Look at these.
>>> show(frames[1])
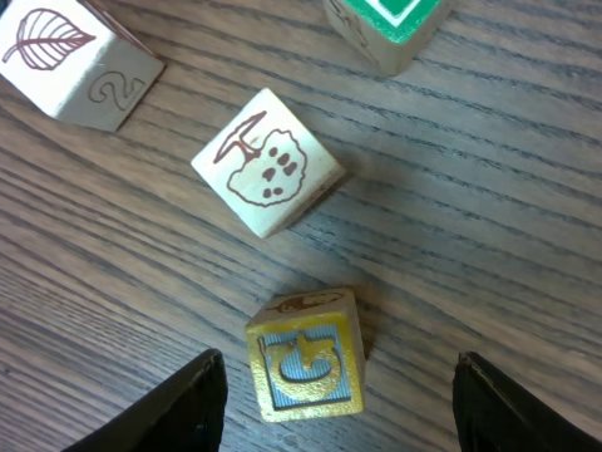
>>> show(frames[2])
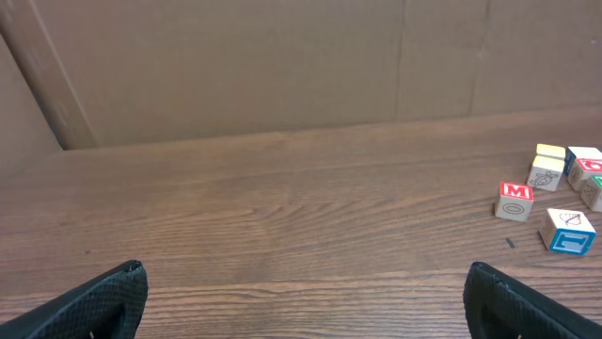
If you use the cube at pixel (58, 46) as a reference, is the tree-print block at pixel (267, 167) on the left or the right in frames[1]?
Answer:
right
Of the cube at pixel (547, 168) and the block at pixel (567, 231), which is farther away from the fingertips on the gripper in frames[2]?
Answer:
the cube
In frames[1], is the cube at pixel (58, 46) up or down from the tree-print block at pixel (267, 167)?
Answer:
up
